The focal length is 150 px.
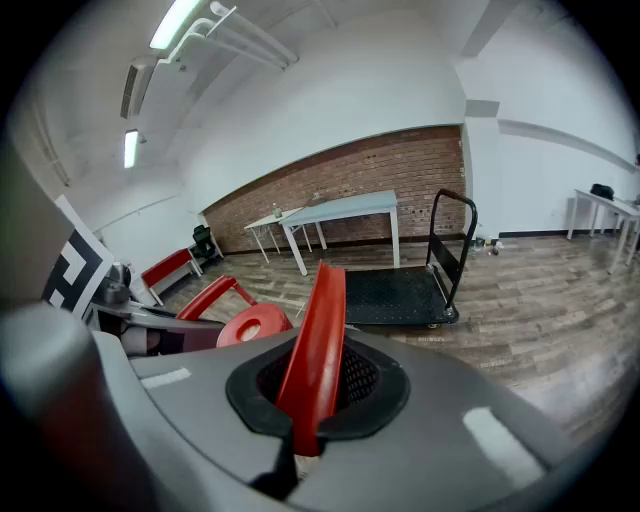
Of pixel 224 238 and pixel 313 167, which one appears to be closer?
pixel 313 167

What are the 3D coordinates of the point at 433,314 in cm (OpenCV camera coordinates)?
(68.3, 37.8, 76.1)

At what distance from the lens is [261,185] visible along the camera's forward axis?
2370 millimetres

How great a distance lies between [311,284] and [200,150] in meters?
3.711

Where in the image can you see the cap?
[254,325]

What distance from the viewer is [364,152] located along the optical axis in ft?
5.220

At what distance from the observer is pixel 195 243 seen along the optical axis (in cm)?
315.7

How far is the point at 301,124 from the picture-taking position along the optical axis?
1.574 metres

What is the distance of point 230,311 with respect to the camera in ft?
5.222

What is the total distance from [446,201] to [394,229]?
1.040m

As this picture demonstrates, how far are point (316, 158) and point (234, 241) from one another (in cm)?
285.9

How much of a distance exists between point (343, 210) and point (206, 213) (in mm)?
4067

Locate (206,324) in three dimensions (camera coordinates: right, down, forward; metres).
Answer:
(-0.107, 0.066, 0.111)

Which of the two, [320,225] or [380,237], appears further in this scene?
[320,225]

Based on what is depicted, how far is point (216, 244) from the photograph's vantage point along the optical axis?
3.778m

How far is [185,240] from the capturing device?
10.383 feet

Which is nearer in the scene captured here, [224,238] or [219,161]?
[219,161]

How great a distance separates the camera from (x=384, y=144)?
1.457 m
